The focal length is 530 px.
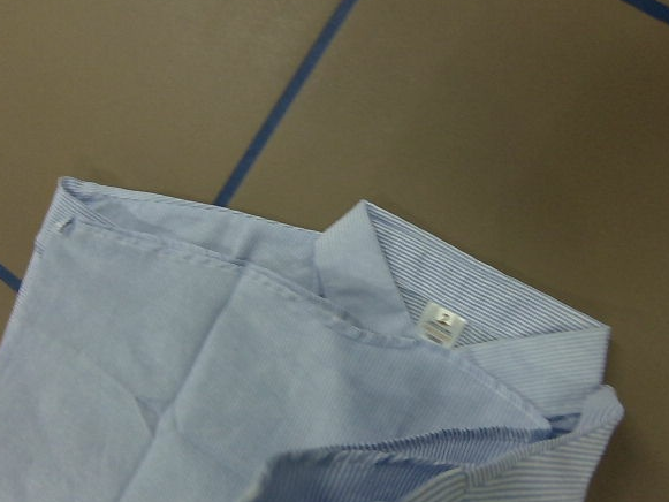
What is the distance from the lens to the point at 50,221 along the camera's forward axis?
15.86 inches

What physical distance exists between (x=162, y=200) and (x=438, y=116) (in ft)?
0.655

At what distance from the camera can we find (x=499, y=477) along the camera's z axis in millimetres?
209

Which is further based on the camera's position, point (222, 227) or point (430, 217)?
point (222, 227)

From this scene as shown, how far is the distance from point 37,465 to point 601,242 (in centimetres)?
42.3

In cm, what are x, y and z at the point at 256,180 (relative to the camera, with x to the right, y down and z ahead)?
(-5.4, -4.9, 37.0)

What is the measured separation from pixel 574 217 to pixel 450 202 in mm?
74

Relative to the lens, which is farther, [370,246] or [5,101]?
[5,101]

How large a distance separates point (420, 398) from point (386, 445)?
35 millimetres

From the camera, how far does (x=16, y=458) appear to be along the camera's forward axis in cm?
40.0

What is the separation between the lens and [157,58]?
0.391 m

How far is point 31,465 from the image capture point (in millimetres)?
397

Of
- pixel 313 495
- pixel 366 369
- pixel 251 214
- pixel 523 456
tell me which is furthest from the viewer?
pixel 251 214

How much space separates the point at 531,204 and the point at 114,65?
314 mm

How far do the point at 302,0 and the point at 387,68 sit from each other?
3.13 inches

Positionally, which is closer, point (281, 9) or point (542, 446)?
point (542, 446)

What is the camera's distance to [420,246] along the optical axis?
341mm

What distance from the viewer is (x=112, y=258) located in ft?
1.275

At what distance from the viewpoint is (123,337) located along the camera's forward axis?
1.253 ft

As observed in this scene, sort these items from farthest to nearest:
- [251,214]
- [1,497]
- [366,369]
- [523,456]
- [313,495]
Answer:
[1,497] > [251,214] > [366,369] > [523,456] > [313,495]

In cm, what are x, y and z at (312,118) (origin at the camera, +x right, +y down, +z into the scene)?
(-1.5, -9.0, 36.4)

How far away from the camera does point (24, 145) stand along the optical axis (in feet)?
1.362

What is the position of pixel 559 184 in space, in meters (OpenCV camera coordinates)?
(0.138, -0.041, 0.325)
